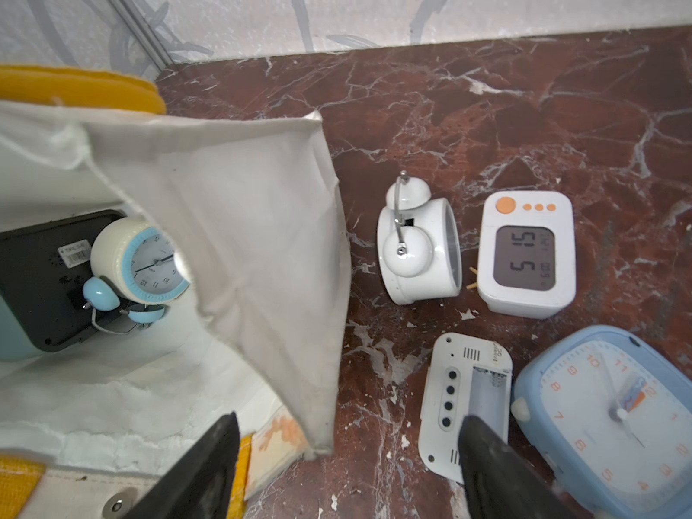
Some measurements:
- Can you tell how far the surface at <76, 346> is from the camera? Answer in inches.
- 11.1 in
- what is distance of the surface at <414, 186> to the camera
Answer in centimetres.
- 21.5 cm
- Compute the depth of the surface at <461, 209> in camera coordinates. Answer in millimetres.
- 309 mm
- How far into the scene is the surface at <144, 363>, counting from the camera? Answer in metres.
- 0.274 m
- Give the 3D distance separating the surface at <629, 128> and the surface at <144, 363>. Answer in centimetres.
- 53.0 cm
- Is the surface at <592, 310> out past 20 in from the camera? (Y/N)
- N
